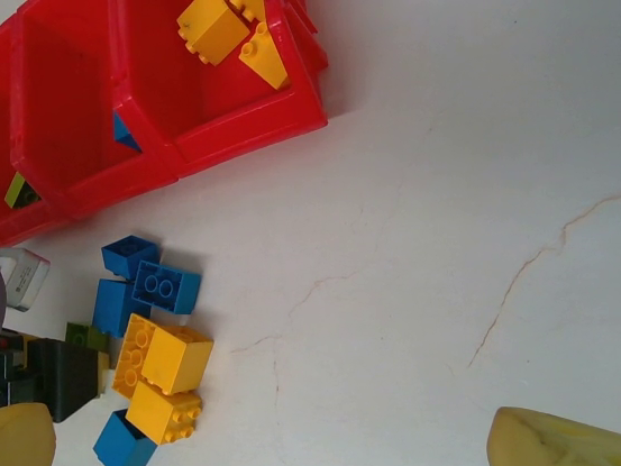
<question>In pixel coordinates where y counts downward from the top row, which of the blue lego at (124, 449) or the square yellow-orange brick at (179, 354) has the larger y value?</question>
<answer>The blue lego</answer>
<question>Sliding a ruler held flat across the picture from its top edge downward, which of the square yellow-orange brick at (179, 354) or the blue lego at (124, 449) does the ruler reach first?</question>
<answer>The square yellow-orange brick</answer>
